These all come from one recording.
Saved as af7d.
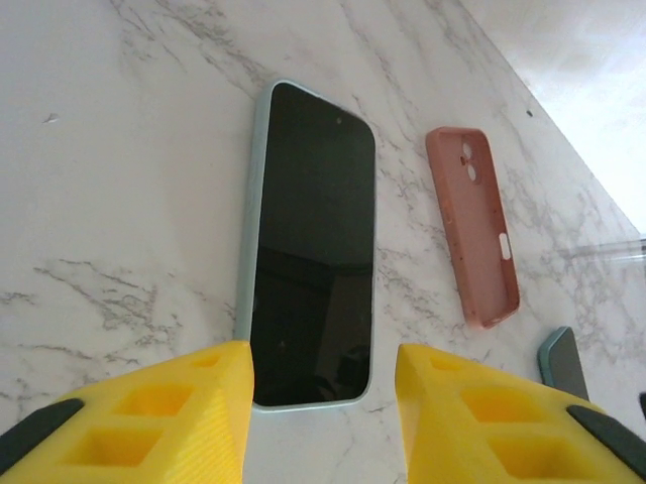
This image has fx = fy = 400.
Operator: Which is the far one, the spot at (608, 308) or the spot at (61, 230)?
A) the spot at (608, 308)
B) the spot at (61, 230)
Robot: A
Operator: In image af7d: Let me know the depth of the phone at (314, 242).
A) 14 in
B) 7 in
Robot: B
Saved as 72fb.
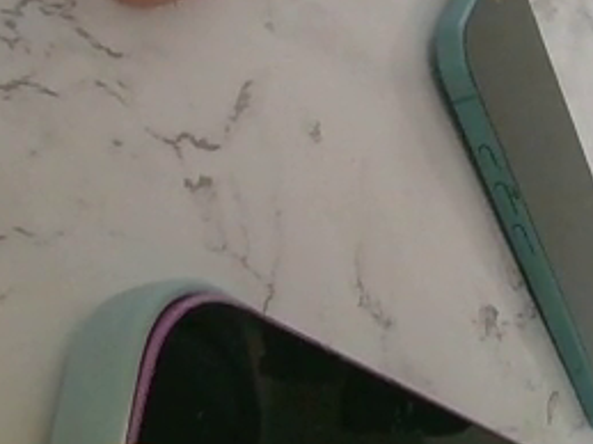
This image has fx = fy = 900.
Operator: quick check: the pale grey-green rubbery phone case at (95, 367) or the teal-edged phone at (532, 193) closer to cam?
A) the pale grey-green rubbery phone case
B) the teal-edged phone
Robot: A
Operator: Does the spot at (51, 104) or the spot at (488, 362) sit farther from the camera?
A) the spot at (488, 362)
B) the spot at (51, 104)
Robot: A
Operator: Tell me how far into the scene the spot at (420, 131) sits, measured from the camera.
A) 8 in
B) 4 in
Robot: A
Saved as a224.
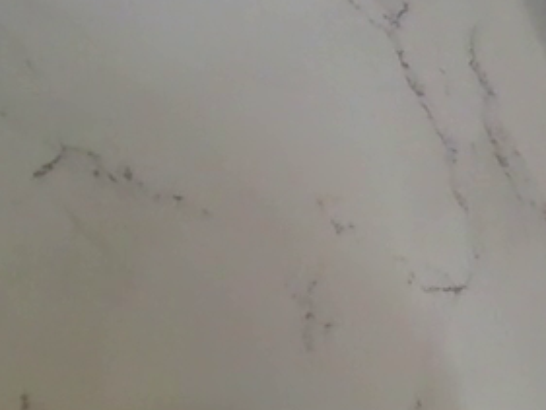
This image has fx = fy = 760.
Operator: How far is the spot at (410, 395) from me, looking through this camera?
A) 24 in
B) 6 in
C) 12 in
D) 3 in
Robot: B
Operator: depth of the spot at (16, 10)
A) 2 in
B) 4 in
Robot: B
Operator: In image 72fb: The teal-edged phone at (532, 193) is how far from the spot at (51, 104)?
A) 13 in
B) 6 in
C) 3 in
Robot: B
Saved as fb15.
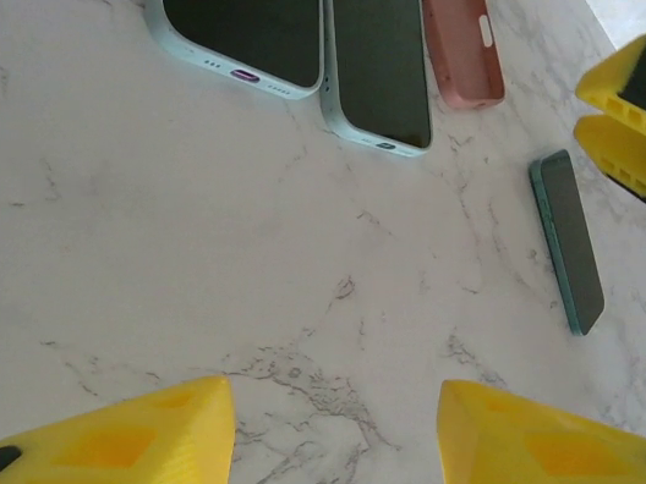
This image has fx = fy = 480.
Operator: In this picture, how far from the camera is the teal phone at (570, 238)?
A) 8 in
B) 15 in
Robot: B
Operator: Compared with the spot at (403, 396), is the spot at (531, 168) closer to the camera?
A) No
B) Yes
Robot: A
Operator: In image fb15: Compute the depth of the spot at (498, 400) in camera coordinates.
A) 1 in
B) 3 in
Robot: B
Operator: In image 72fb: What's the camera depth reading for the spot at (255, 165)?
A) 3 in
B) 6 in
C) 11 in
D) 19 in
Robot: B
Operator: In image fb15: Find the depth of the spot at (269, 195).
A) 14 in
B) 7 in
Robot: B
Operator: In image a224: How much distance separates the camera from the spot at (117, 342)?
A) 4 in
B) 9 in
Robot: A
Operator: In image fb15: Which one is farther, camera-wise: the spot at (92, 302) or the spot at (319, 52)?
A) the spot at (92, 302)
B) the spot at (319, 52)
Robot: B
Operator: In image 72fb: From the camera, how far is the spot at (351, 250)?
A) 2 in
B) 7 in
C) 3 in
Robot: B
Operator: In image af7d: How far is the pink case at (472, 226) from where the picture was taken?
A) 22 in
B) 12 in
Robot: B
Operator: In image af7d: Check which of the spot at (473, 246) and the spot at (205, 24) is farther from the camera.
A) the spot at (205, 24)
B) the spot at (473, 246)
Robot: B
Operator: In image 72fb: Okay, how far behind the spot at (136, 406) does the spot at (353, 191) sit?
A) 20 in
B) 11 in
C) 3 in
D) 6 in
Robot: C
